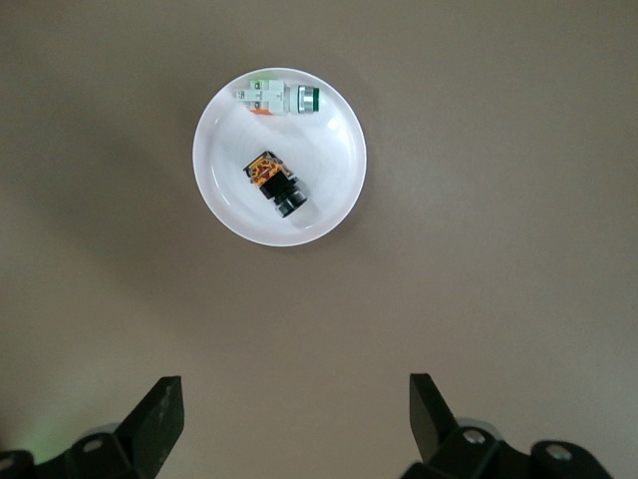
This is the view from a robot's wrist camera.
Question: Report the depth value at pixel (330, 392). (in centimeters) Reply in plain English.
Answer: Pixel (330, 392) lies at roughly 48.3 cm from the camera.

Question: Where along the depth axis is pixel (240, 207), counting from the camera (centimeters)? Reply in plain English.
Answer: From where the picture was taken, pixel (240, 207) is about 43.2 cm away.

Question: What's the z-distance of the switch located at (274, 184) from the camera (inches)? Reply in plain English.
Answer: From the viewpoint of this photo, the switch located at (274, 184) is 15.7 in away.

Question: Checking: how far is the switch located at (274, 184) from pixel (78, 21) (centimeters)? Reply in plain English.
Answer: Straight-line distance, the switch located at (274, 184) to pixel (78, 21): 26.7 cm.

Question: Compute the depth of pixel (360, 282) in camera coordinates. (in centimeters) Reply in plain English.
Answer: The z-distance from the camera to pixel (360, 282) is 44.7 cm.

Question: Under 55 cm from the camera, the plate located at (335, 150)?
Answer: yes

